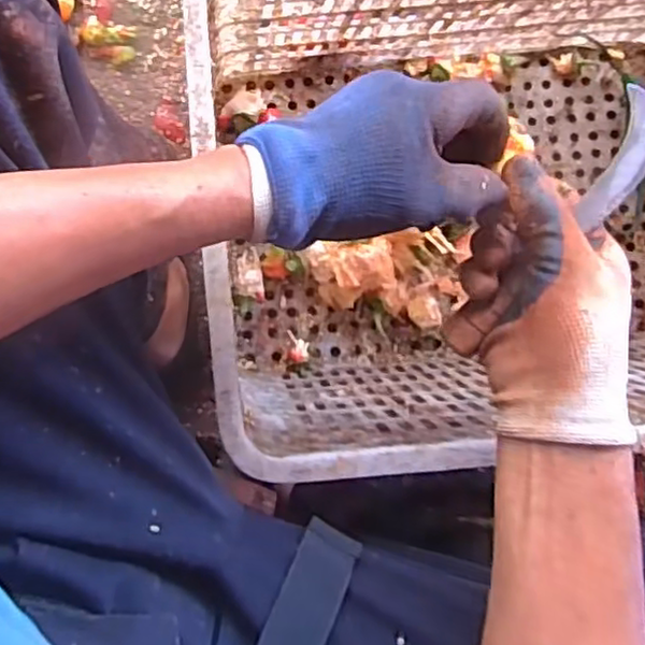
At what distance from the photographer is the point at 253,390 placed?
658mm

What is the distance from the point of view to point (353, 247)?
0.684 meters

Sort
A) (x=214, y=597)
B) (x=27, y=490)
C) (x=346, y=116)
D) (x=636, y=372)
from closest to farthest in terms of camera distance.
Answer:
(x=346, y=116) → (x=27, y=490) → (x=214, y=597) → (x=636, y=372)

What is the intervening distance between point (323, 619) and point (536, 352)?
0.190m

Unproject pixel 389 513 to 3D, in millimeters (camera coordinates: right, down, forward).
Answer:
(44, 138, 591)

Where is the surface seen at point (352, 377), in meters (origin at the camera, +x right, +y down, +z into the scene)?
(0.022, 0.045, 0.695)

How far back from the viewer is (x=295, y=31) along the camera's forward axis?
1.910 feet

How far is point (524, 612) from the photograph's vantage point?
0.409 m

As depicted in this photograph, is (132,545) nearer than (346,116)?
No

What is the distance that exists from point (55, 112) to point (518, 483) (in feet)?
1.042

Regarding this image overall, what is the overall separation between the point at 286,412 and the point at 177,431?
0.167 m

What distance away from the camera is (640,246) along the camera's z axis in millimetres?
761

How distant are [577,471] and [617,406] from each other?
0.039 metres

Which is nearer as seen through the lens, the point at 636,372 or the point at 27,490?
the point at 27,490

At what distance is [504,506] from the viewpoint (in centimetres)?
42.1

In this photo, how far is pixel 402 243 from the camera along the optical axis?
70.1 centimetres

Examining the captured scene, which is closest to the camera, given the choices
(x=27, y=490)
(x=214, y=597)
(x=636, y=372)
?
(x=27, y=490)

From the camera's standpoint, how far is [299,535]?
453 millimetres

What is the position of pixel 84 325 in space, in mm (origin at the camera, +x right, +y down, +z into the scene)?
(-138, 0, 388)

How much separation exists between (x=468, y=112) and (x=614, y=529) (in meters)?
0.215

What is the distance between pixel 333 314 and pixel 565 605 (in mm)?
388

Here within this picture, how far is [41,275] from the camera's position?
0.311 metres
